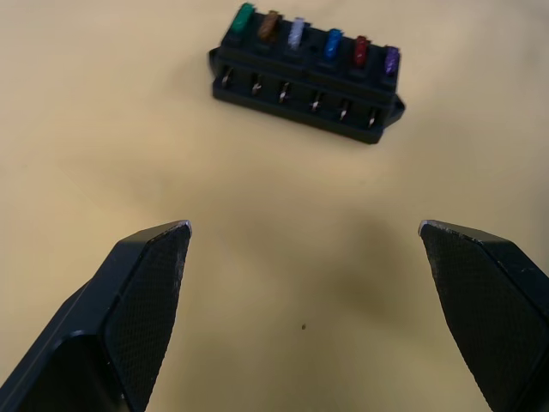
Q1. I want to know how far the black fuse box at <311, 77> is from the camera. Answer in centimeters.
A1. It's roughly 16.3 cm from the lens.

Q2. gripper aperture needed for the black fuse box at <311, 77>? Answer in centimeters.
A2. Roughly 4.7 cm.

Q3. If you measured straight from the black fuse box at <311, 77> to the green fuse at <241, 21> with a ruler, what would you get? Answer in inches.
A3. Approximately 1.7 in.

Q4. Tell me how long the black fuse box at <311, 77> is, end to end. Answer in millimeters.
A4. I'd put the black fuse box at <311, 77> at 99 mm.

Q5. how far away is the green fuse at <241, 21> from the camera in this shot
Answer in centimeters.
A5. Somewhere near 16.2 cm.

